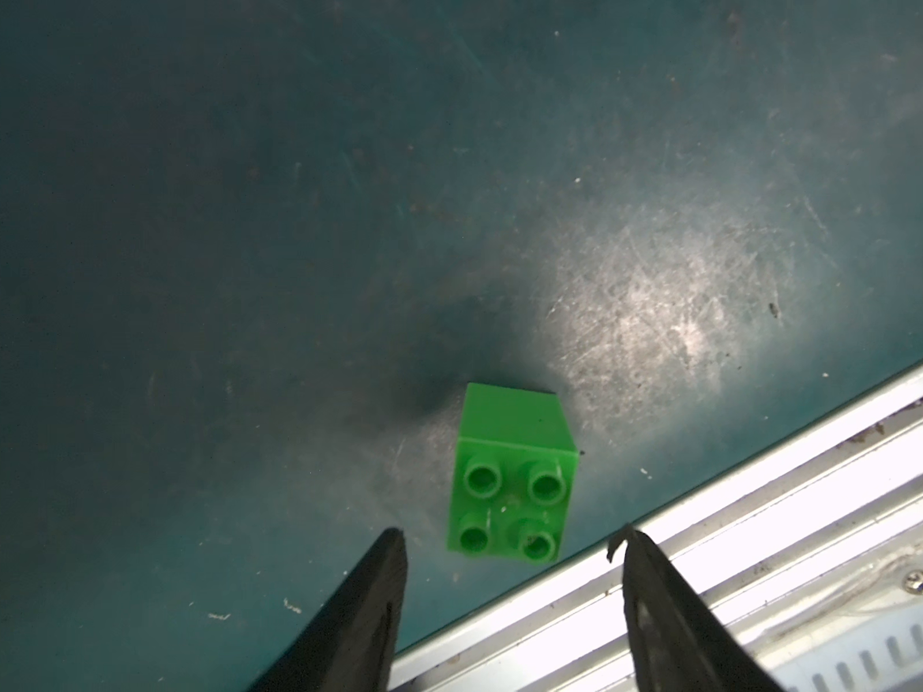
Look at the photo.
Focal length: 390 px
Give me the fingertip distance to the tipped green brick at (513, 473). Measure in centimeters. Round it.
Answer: 2
